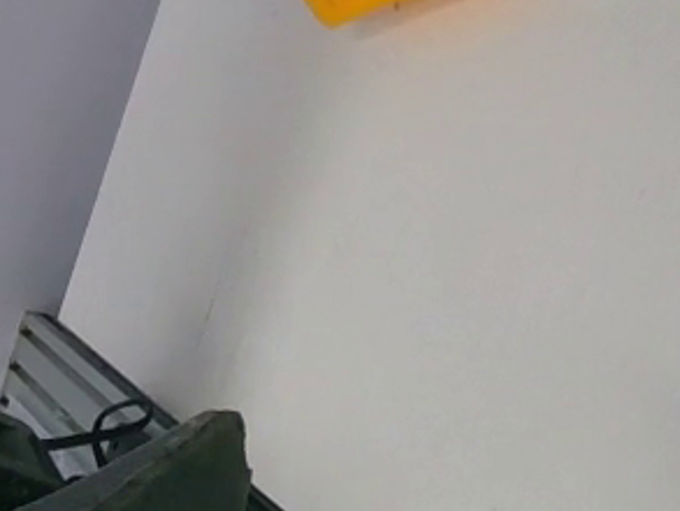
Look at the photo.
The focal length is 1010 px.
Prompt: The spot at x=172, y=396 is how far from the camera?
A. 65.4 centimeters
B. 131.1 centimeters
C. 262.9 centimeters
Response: A

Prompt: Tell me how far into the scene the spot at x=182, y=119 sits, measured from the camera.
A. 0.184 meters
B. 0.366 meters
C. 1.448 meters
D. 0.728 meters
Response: D

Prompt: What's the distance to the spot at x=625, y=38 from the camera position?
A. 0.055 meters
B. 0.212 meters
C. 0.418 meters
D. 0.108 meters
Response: C

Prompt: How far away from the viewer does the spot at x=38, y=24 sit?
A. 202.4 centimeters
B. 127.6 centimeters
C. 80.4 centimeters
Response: C

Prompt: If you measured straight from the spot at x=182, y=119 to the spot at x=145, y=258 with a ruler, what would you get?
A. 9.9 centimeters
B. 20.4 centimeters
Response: A

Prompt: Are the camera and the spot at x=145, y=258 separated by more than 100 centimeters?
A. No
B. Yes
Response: A

